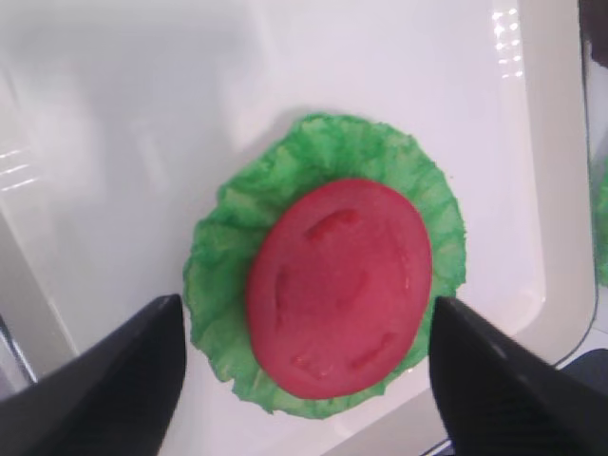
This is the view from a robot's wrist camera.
1. In which direction and by how much should the end effector translate sideways to align with the tomato slice? No need to be exact.
11 mm to the right.
2. Along the tool's pointing axis, how far past the tip is the tomato slice? No need to be exact.
~40 mm.
